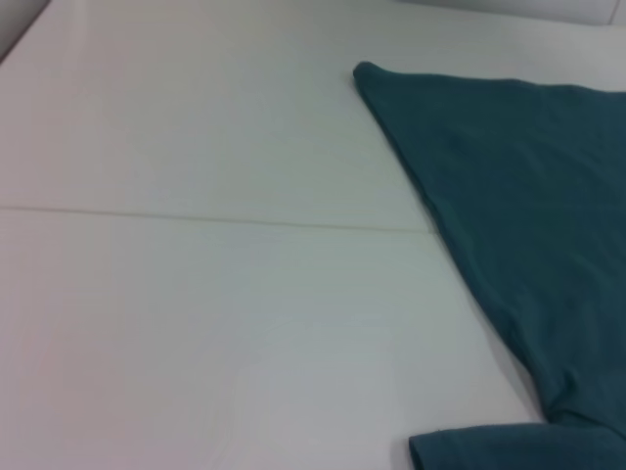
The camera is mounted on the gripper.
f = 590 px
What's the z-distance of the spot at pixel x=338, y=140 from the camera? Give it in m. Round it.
0.48 m.
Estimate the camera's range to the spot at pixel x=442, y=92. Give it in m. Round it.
0.58 m.
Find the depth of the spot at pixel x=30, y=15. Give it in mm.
636 mm.
